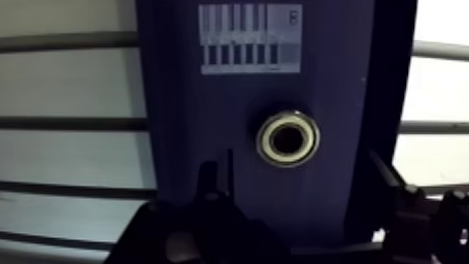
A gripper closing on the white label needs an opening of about 3.6 cm.
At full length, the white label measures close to 5.0 cm.
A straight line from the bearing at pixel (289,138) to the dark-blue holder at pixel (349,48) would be 5.8 cm long.
